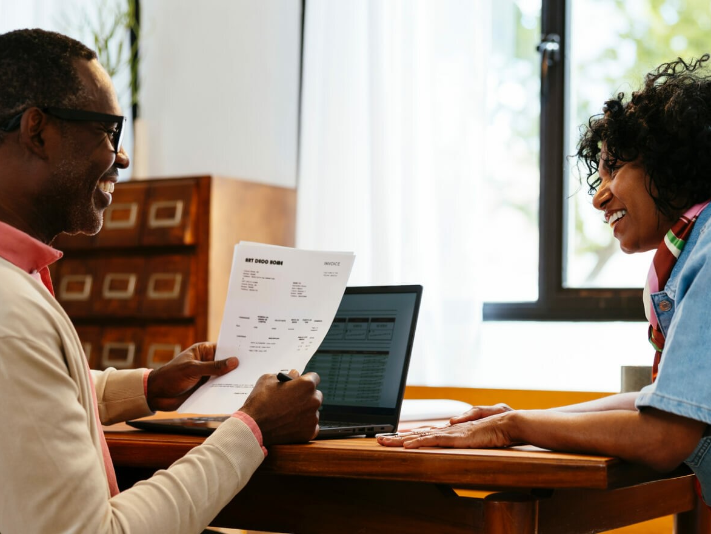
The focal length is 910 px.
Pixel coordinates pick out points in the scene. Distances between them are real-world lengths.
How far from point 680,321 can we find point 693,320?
0.06 ft

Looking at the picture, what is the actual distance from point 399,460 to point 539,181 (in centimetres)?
224

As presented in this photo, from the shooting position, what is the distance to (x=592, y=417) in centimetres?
124

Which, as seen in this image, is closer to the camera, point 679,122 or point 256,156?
point 679,122

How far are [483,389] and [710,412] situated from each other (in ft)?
5.64

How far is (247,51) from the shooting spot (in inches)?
152

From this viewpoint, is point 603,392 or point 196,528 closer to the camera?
point 196,528

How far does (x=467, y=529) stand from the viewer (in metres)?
1.22

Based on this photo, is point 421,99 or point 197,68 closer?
point 421,99

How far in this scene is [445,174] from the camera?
3.14 m

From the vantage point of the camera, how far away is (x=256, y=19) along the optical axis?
12.7 feet

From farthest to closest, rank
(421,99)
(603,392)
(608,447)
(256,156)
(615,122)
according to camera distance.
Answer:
(256,156)
(421,99)
(603,392)
(615,122)
(608,447)

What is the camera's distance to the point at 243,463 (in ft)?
4.18

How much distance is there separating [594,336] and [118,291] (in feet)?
5.72

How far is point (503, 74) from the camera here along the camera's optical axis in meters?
3.38

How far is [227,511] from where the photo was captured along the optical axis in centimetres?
146

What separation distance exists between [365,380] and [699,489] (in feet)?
1.88

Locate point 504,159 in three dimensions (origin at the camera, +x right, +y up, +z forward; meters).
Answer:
(0.55, 0.40, 3.37)

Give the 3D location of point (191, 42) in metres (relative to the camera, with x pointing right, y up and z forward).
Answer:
(-0.73, 0.99, 4.03)

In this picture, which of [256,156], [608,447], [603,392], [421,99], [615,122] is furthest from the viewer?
[256,156]

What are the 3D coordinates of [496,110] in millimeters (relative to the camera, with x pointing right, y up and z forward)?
(523, 578, 3372)

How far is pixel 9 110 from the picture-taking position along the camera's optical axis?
50.3 inches

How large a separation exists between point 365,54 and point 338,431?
2.18 metres
